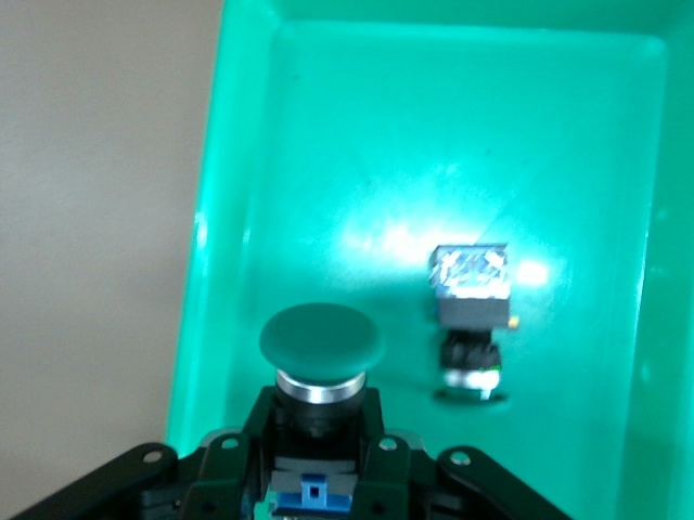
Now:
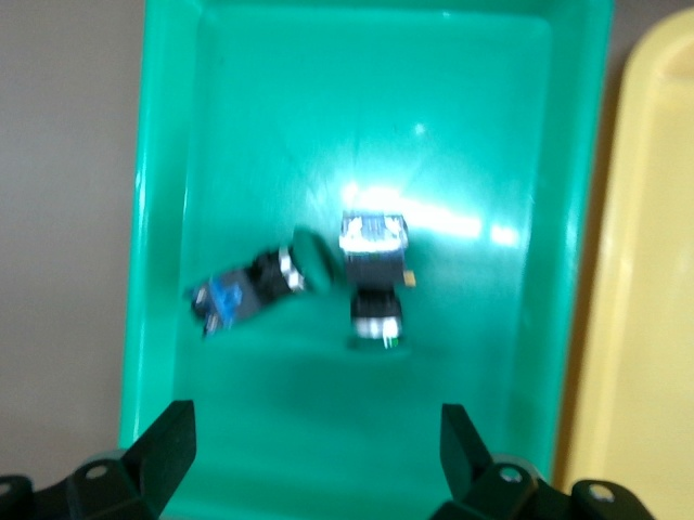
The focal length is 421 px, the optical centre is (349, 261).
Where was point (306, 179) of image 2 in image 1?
[386, 205]
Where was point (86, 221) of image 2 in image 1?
[136, 245]
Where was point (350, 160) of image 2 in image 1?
[436, 186]
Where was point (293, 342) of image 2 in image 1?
hidden
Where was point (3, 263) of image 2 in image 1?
[42, 289]
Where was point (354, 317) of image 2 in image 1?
[443, 361]
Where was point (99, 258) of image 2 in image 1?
[147, 286]
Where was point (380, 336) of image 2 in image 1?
[474, 386]
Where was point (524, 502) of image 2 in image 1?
on the gripper
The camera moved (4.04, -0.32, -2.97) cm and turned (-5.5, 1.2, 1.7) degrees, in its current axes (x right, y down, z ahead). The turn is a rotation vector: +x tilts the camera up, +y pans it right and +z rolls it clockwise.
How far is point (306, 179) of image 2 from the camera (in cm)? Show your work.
Same point in image 1: (386, 205)
Lens distortion: small
Without the rotation = (386, 205) rotated by (5.5, -1.2, -1.7) degrees = (375, 162)
Shift in x = 375 - 306 = 69 px
Pixels from centre = 375 - 349 = 26 px
Depth = (focal length * move right - pixels from centre * move ahead) / shift = (421 * 4.04 - 26 * (-2.97)) / 69 = (1700.84 - (-77.22)) / 69 = 1778.06 / 69 = 25.8 cm
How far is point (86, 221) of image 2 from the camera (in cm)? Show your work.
Same point in image 1: (136, 245)
Lens distortion: small
Without the rotation = (136, 245) rotated by (5.5, -1.2, -1.7) degrees = (122, 210)
Shift in x = 122 - 86 = 36 px
Pixels from centre = 122 - 349 = -227 px
Depth = (focal length * move right - pixels from centre * move ahead) / shift = (421 * 4.04 - (-227) * (-2.97)) / 36 = (1700.84 - 674.19) / 36 = 1026.65 / 36 = 28.5 cm
